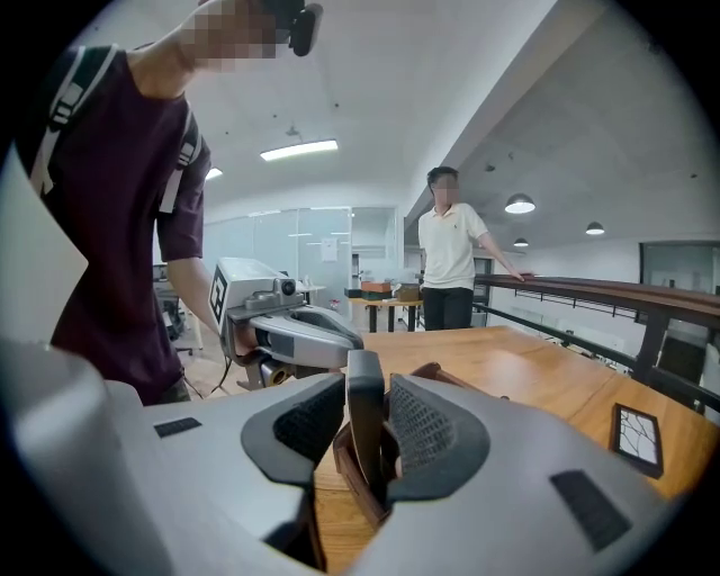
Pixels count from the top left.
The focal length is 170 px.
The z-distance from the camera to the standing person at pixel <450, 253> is 118 cm.
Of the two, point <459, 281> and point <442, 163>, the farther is point <442, 163>.
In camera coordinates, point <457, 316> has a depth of 117 cm.
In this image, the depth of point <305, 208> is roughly 377 cm.
